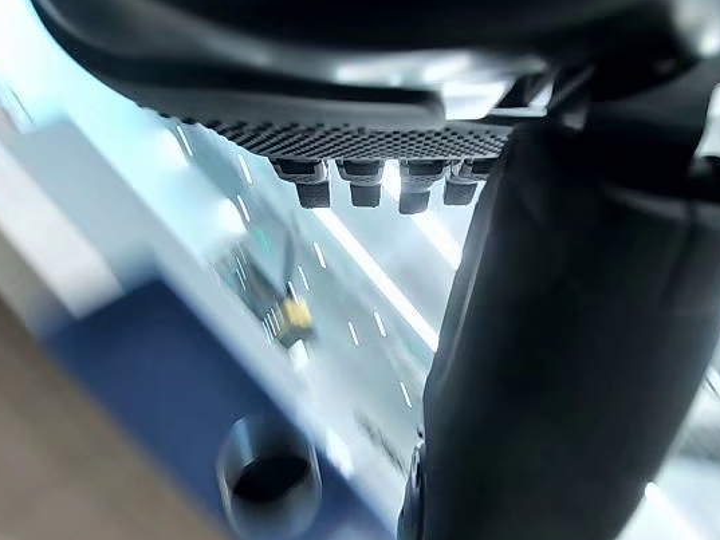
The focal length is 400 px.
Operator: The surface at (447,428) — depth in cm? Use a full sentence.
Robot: The range from the camera to the surface at (447,428) is 6.4 centimetres.
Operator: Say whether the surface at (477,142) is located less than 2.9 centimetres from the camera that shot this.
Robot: No.
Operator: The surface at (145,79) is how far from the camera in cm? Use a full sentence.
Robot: Measured from the camera, the surface at (145,79) is 5.4 centimetres away.
